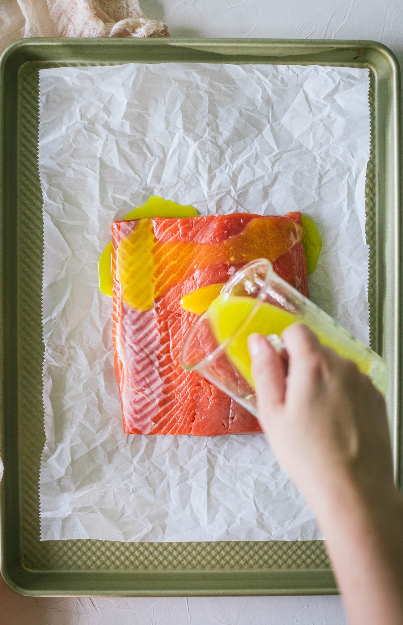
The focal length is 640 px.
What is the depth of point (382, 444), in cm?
29.6
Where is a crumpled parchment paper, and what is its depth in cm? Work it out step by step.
Location: (204, 172)
Edges: (129, 539), (226, 67)
Size in pixels = sqrt((226 - 129)^2 + (539 - 67)^2) = 482 px
True size: about 39.5 cm
Distance = focal length * true size / size in pixels = 640 * 39.5 / 482 = 52.4 cm
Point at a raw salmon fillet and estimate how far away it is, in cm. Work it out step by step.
Location: (170, 323)
Edges: (151, 434), (211, 216)
Size in pixels = sqrt((211 - 151)^2 + (434 - 216)^2) = 226 px
True size: about 17.8 cm
Distance = focal length * true size / size in pixels = 640 * 17.8 / 226 = 50.4 cm
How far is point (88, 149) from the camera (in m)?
0.523
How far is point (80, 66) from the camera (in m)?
0.525
